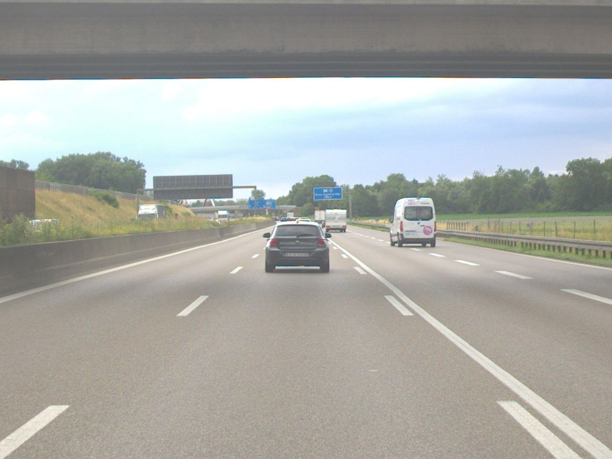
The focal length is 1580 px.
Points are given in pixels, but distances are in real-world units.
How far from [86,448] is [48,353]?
740cm

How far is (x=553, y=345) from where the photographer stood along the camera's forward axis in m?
18.6

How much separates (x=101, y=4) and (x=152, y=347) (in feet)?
41.8

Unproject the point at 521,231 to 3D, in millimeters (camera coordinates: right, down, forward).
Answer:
(10604, 69, 77385)

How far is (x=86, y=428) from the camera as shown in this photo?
11364 millimetres

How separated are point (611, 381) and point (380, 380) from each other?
2.12 m

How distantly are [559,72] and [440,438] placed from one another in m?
30.1

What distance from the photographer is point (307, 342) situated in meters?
19.2

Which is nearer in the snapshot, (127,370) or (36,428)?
(36,428)

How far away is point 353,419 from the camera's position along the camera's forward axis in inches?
463

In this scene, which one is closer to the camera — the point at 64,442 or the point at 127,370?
the point at 64,442

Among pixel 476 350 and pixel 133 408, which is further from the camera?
pixel 476 350

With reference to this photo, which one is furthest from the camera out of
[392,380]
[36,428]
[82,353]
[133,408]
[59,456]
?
[82,353]

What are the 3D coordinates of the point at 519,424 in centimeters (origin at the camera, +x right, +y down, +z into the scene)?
(155, 141, 1143)

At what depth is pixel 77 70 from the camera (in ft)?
116

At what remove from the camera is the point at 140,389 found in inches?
551

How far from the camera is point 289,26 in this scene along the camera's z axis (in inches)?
1244

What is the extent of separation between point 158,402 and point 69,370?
308 centimetres

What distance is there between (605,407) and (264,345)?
22.3ft

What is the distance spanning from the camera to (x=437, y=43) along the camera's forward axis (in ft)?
106

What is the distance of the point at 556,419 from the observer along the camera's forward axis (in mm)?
11727

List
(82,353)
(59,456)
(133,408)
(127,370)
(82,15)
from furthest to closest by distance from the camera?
(82,15) > (82,353) > (127,370) > (133,408) > (59,456)

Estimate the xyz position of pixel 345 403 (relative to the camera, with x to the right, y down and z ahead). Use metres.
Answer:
(0.33, 1.40, 12.84)
